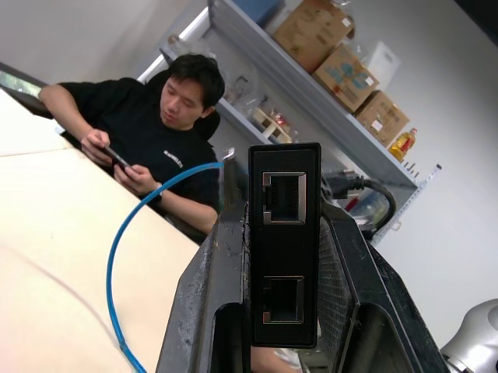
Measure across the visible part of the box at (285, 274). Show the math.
Actual size ≈ 5.8 cm
Edges: (285, 145), (285, 347)
Apparent size = 347 − 145 = 202 px
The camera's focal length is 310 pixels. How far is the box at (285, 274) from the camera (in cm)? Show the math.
Distance = focal length × actual size / apparent size = 310 × 5.8 / 202 = 8.9 cm
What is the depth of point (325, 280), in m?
0.078
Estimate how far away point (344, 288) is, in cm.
6.3
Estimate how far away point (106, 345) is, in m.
0.288
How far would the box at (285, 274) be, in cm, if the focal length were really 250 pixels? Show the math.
Distance = focal length × actual size / apparent size = 250 × 5.8 / 202 = 7.2 cm
